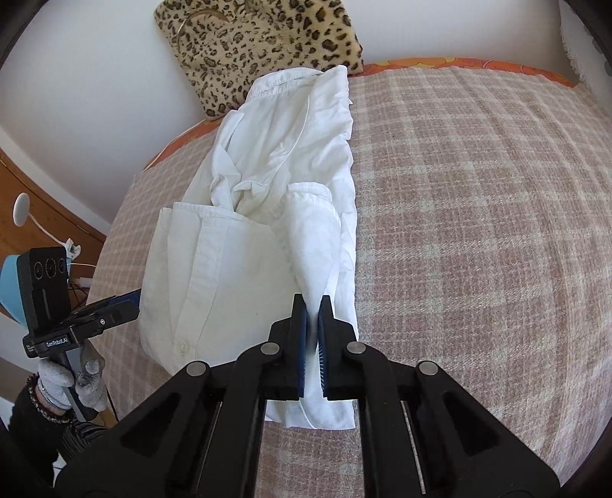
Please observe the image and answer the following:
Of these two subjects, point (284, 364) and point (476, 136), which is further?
point (476, 136)

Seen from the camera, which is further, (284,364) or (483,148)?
(483,148)

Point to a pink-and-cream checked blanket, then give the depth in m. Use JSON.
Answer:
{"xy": [478, 199], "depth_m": 0.152}

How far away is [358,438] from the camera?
11.0cm

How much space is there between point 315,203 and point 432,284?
0.09 metres

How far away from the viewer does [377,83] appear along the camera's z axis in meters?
0.28

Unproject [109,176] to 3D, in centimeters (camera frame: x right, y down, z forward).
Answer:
(-96.3, -32.4, 82.0)

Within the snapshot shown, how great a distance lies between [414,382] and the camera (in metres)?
0.06

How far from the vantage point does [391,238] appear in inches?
6.62

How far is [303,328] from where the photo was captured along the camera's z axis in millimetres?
89

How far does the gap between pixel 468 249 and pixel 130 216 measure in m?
0.60

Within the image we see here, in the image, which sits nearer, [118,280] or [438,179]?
[438,179]

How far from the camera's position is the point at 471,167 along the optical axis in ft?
0.55

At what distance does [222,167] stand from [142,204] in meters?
0.30

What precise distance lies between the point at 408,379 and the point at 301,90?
1.187 feet

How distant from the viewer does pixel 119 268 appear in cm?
35.1

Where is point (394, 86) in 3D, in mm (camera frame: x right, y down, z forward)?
(117, -212, 257)

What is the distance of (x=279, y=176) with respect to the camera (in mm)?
220
